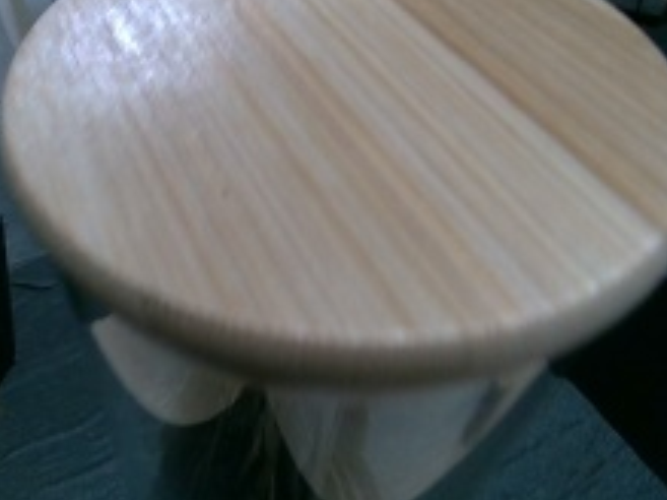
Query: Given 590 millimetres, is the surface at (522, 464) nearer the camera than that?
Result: yes
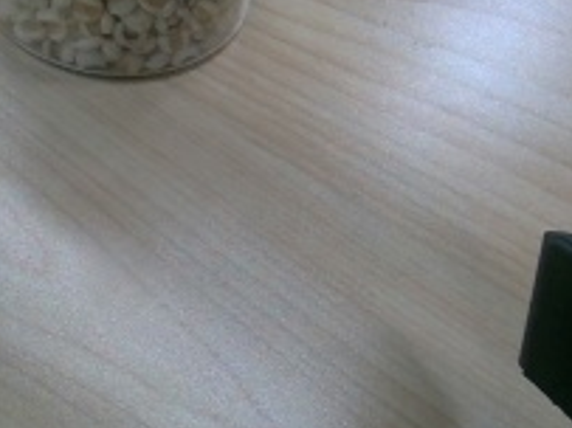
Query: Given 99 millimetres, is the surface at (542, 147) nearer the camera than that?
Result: no
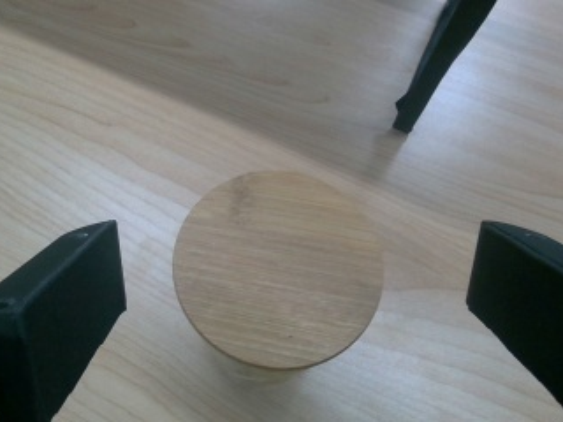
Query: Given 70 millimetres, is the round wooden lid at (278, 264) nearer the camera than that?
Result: no
